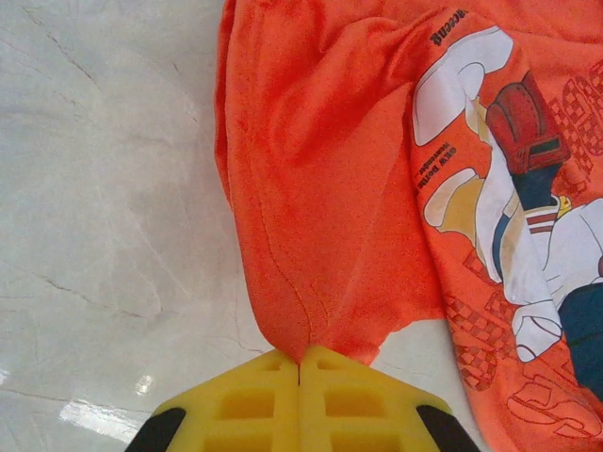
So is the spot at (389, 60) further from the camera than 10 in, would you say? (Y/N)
N

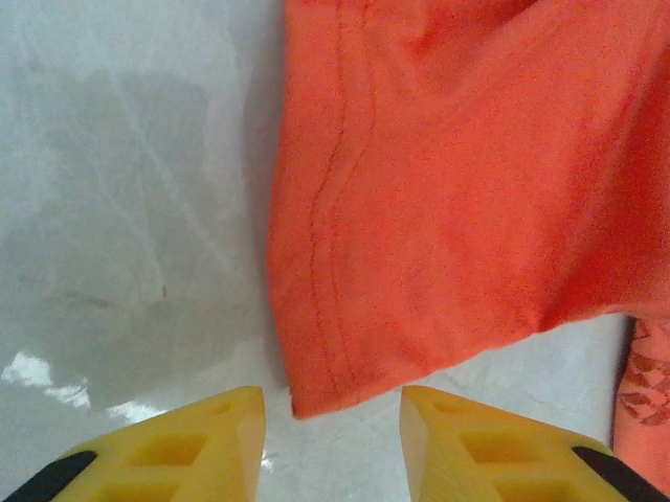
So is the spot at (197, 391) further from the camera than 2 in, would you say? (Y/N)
Y

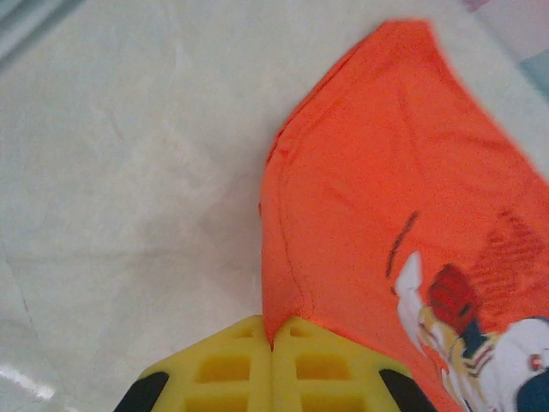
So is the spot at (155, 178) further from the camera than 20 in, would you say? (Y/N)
N

